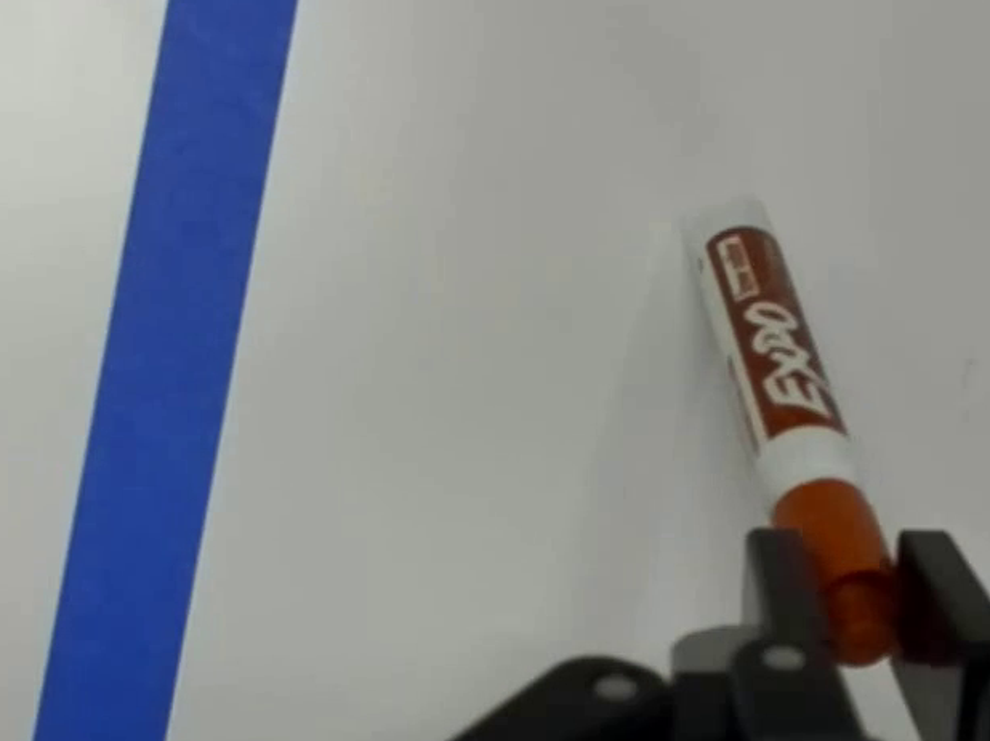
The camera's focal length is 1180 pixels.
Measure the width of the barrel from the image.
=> The barrel is approximately 1.6 centimeters in width.
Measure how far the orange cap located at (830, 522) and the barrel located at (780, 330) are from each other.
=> As the crow flies, the orange cap to the barrel is 5.1 centimeters.
